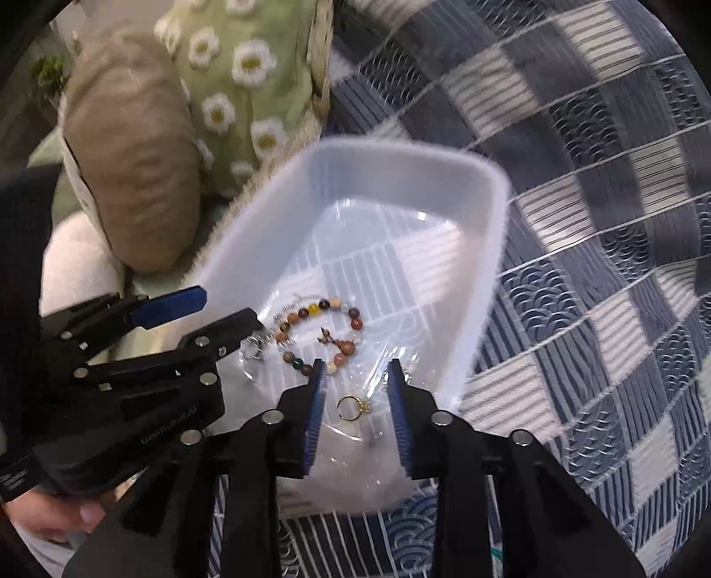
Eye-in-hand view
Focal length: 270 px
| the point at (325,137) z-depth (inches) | 11.1 |
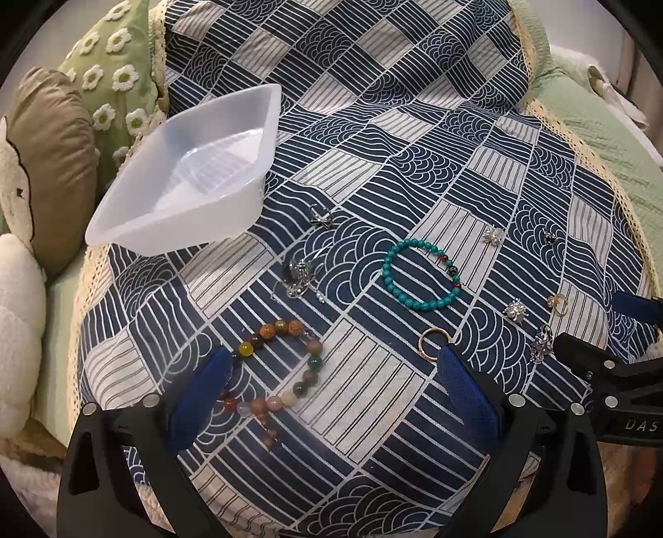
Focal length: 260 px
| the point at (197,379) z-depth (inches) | 3.2 |
